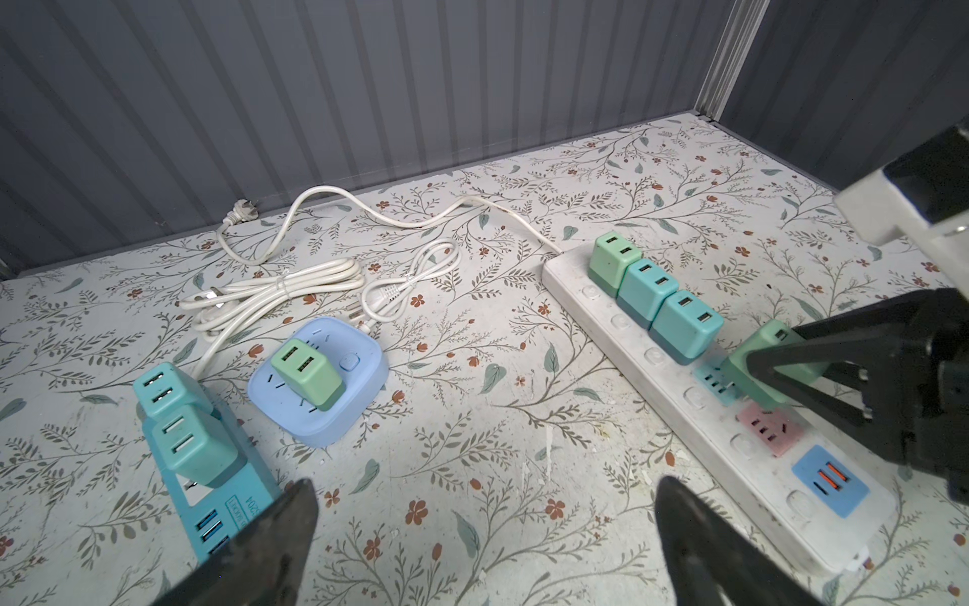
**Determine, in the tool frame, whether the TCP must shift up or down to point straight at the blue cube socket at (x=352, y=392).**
Down

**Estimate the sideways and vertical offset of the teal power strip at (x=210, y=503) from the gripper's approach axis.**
Left: 19.2cm, then down: 13.8cm

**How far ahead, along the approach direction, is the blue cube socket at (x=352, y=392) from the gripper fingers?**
16.7cm

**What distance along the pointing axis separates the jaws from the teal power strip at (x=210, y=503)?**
9.6cm

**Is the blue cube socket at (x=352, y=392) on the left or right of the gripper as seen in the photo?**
Left

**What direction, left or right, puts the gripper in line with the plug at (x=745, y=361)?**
Right

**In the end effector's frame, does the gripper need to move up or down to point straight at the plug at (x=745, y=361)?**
Down

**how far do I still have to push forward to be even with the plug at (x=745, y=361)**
13.4cm

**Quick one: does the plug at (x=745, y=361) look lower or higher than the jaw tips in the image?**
Higher

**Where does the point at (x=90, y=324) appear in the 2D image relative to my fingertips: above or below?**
Above

